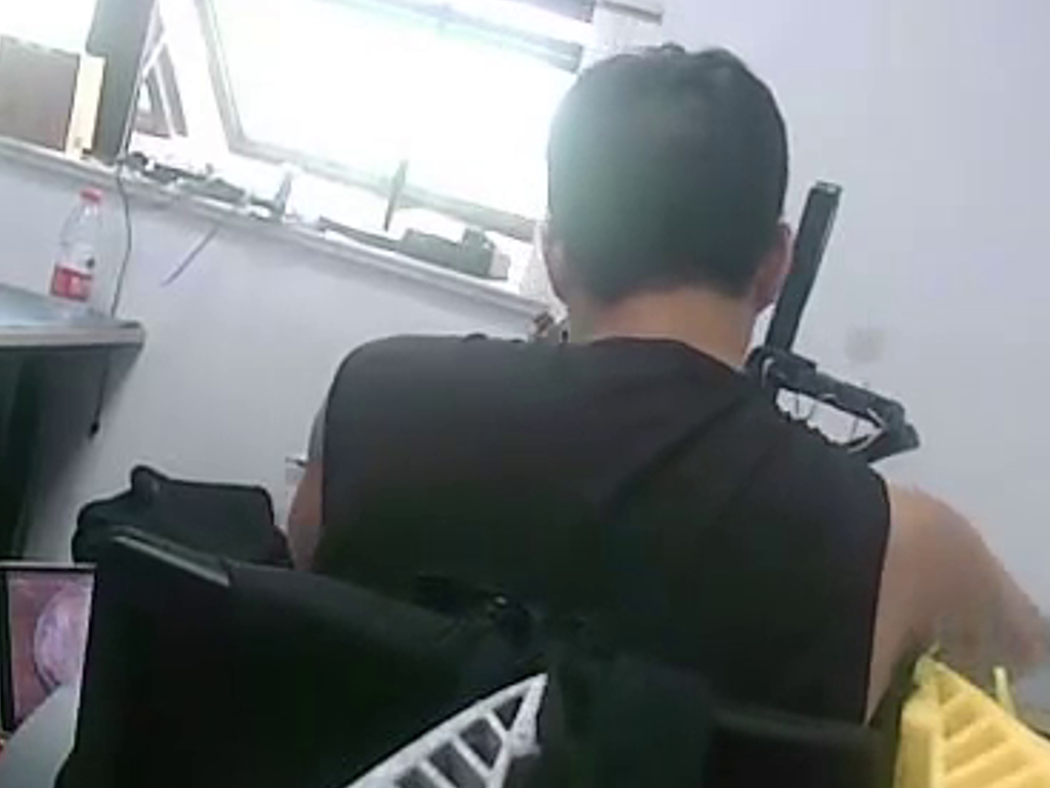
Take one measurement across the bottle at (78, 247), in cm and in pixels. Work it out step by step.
Real size ≈ 22.6 cm
Edges: (68, 297), (92, 188)
Size in pixels = √((92 - 68)² + (297 - 188)²) = 112 px
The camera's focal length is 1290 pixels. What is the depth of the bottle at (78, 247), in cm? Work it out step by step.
Distance = focal length × real size / size in pixels = 1290 × 22.6 / 112 = 260.3 cm
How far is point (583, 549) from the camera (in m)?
0.75
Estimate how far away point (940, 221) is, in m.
2.28
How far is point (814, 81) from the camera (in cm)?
232.1
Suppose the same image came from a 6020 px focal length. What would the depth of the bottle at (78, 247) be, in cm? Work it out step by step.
Distance = focal length × real size / size in pixels = 6020 × 22.6 / 112 = 1214.8 cm
